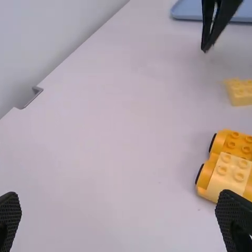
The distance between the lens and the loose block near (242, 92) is 30.2cm.
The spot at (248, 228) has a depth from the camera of 7.4cm.
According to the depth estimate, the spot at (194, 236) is 21.7cm from the camera.
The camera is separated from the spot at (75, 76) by 44.8cm.
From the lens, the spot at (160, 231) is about 22.6cm away.
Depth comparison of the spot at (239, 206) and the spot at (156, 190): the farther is the spot at (156, 190).
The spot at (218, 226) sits 21.9cm from the camera.
